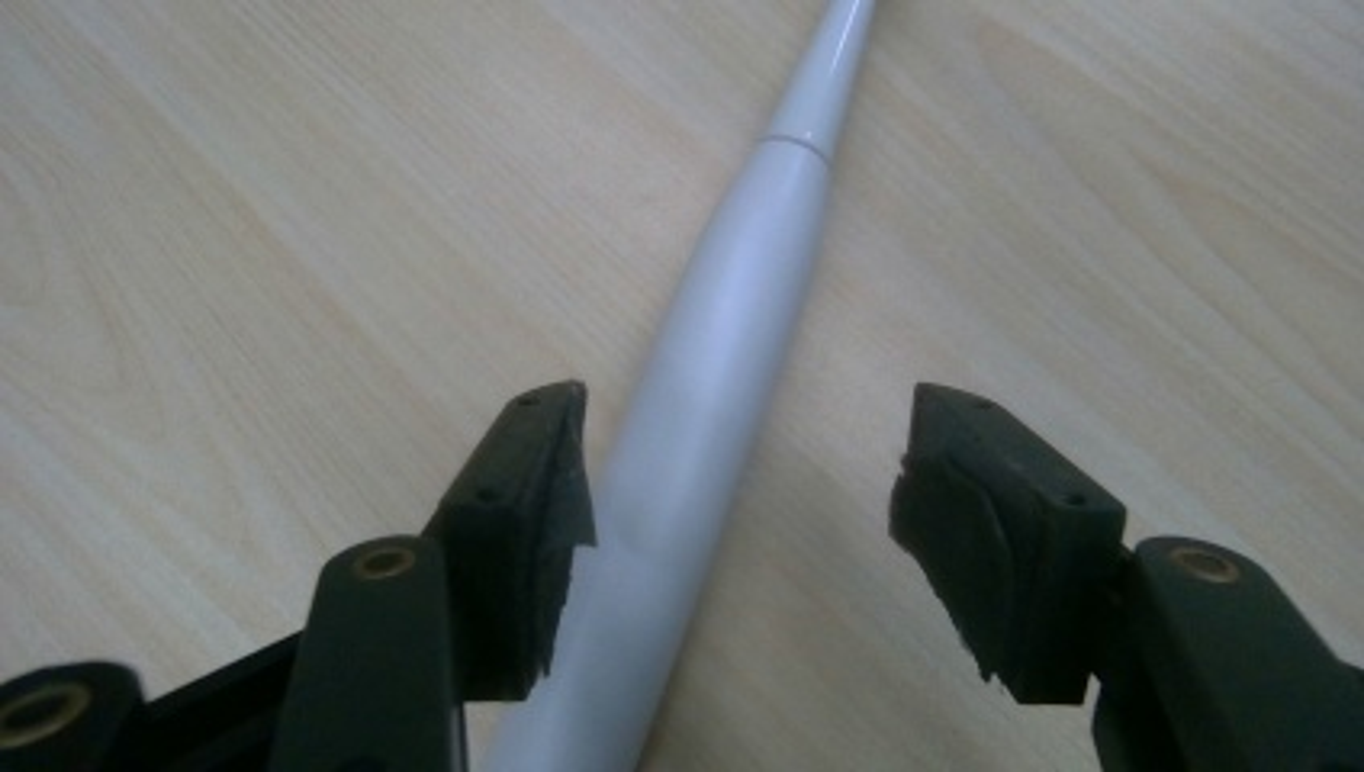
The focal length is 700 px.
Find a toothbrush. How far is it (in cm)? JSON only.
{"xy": [574, 731], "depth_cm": 11.0}
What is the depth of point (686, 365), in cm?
13.3
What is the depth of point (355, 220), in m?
0.158
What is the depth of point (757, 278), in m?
0.136
